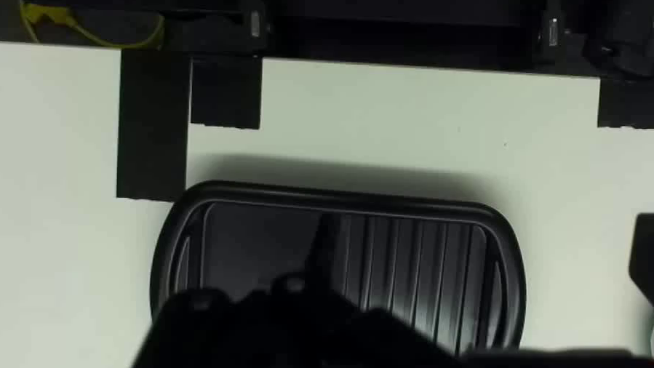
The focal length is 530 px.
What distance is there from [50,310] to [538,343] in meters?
0.366

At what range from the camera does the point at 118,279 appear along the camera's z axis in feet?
1.366

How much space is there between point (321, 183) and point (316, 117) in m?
0.048

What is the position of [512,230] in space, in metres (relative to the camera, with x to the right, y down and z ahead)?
(0.126, 0.032, 0.354)

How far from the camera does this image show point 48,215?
41.4 centimetres

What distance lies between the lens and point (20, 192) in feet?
1.356

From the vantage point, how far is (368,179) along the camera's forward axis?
15.16 inches

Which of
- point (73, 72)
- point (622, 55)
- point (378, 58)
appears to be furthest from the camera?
point (378, 58)

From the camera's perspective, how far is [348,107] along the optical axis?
37.8cm

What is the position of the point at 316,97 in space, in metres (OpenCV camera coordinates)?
(-0.007, -0.061, 0.379)

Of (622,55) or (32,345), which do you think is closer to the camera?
(622,55)

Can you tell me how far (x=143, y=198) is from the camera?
1.326 ft

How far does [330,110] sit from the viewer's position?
38.0cm

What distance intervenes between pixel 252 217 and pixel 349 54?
15.3 cm

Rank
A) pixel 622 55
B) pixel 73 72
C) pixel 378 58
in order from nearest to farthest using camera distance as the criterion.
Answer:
pixel 622 55
pixel 73 72
pixel 378 58

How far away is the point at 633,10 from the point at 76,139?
41.1 centimetres

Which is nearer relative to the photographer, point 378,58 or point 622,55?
point 622,55

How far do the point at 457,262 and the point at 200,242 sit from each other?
7.36 inches

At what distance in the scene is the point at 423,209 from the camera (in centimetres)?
35.6

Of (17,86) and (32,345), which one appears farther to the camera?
(32,345)

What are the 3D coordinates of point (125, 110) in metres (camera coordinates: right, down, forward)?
(-0.142, -0.052, 0.395)

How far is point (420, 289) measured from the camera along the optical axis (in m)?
0.389

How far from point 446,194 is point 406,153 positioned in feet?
0.137
